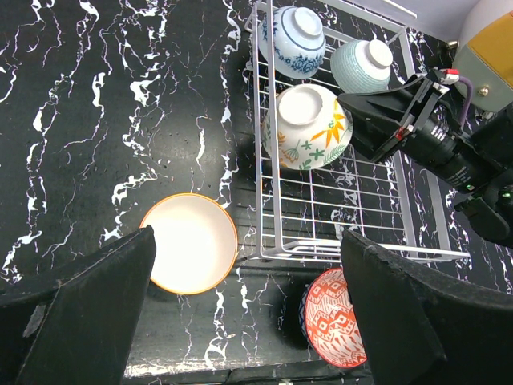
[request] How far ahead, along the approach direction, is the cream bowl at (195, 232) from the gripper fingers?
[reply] 12.8 centimeters
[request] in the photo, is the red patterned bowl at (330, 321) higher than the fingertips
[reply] No
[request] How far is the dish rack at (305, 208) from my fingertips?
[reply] 34.3 centimeters
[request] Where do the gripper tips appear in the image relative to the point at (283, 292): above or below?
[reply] Above
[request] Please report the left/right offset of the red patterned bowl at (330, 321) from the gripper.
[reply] Right: 11.2 centimeters
